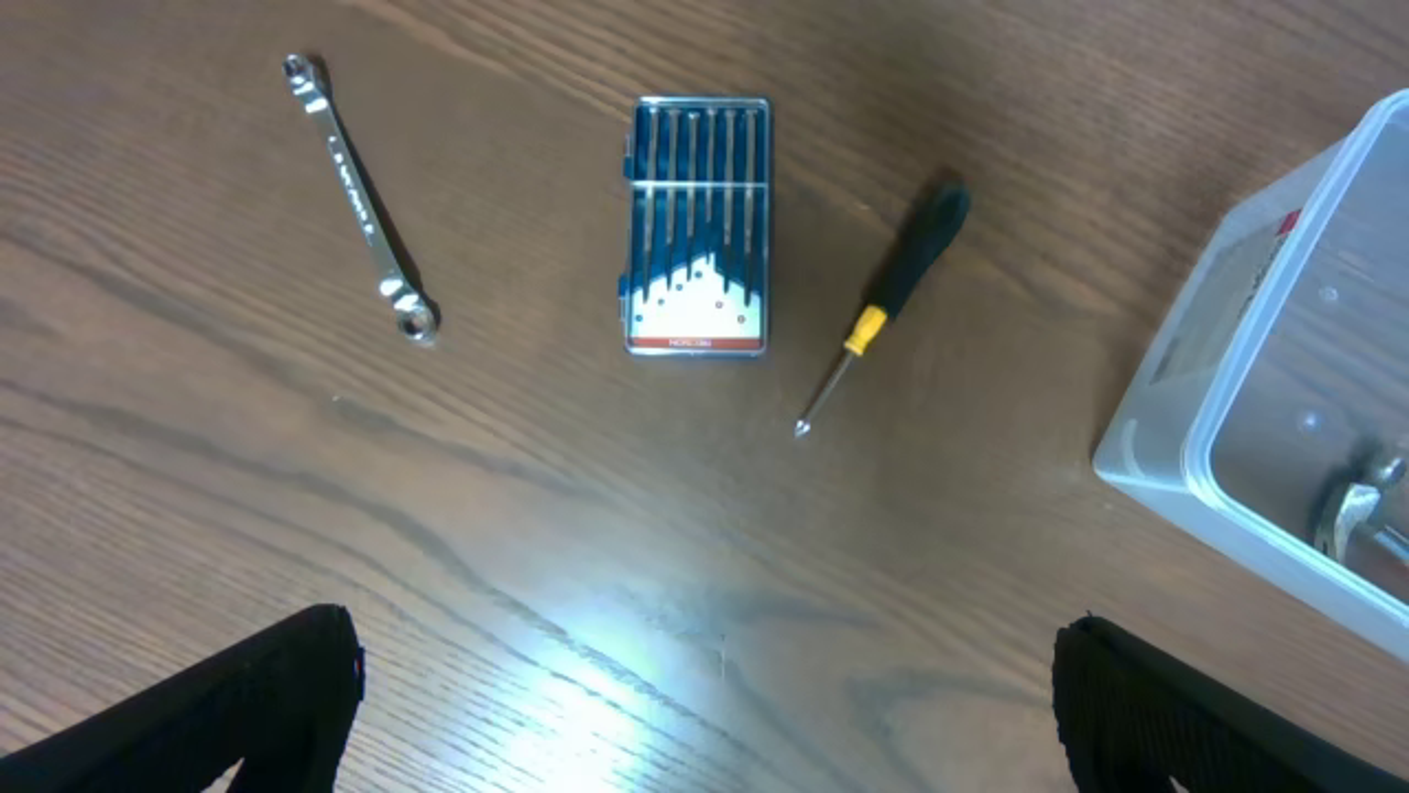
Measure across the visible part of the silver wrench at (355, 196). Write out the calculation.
Real span ~ 17.3 cm
Edges: (290, 55), (425, 344)
Span in the image = sqrt((425 - 290)**2 + (344 - 55)**2) = 319 px
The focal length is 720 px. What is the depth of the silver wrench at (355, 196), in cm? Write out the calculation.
Depth = focal length * real span / span in the image = 720 * 17.3 / 319 = 39.0 cm
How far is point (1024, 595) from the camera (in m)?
0.35
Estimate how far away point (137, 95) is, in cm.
38.2
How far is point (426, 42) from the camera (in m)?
0.38
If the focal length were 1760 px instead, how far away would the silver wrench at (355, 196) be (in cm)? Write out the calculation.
Depth = focal length * real span / span in the image = 1760 * 17.3 / 319 = 95.4 cm
